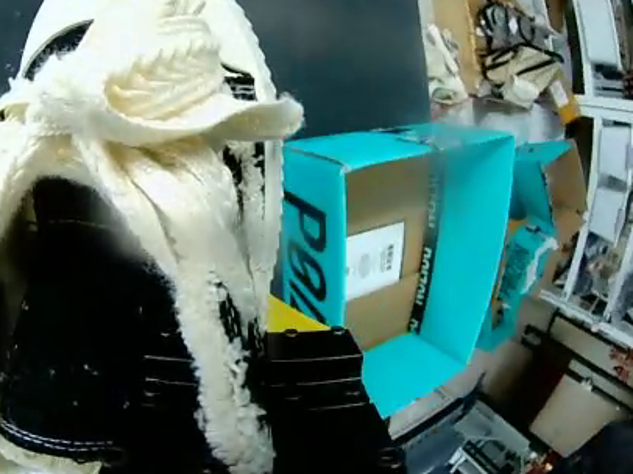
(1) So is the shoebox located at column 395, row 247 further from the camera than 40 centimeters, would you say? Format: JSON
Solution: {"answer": true}
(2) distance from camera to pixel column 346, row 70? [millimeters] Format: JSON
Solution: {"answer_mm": 396}
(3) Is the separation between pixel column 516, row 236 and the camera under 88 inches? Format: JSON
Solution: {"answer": true}
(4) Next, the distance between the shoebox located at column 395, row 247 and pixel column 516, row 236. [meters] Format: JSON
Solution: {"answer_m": 1.043}
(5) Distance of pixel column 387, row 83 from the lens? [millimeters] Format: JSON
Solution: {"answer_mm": 432}
